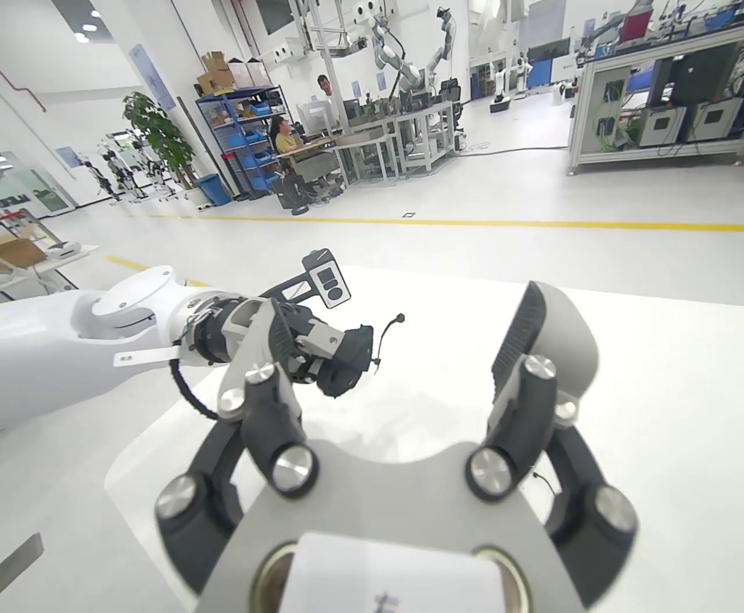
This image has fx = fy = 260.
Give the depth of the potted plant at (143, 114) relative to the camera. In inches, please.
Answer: 160.4
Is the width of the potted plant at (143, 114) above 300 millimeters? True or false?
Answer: true
